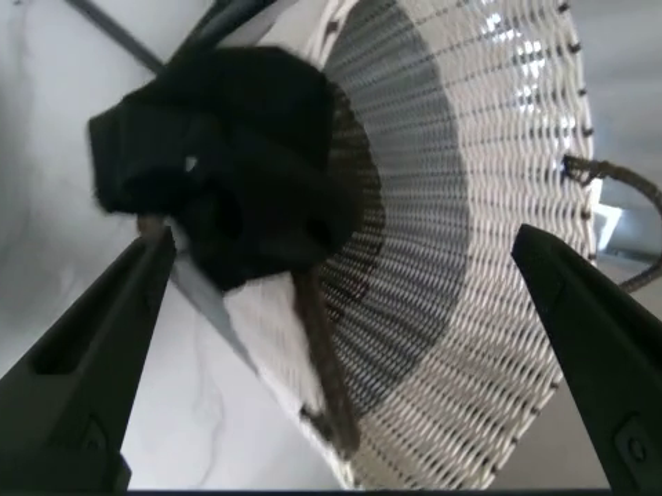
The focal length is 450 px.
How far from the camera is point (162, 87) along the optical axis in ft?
0.773

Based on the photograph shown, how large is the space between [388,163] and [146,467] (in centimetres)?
62.2

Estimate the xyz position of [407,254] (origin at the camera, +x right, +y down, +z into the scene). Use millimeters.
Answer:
(109, 9, 655)

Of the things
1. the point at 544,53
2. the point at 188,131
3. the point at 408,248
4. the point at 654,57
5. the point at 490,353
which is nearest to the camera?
the point at 188,131

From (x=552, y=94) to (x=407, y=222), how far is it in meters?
0.264

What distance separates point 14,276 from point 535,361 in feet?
2.109

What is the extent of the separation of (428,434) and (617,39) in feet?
2.959

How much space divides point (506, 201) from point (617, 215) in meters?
0.938

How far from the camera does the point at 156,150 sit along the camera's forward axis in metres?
0.221

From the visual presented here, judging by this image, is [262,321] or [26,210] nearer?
[262,321]

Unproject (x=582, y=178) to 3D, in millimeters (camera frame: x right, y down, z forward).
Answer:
(242, -67, 443)

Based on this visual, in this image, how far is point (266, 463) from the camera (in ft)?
2.806

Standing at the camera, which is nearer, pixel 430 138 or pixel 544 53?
pixel 544 53

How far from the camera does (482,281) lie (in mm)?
566

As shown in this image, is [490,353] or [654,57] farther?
[654,57]

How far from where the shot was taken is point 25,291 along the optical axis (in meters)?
0.576

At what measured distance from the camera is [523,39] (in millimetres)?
419

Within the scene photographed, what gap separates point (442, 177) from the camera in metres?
0.581

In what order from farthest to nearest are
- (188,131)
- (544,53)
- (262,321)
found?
(544,53), (262,321), (188,131)

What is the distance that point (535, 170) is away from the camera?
18.84 inches

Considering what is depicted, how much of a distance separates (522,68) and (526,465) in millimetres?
974

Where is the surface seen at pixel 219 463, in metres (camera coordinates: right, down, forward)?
(-0.201, 0.389, 0.797)

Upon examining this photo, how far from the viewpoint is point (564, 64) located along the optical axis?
0.408 meters
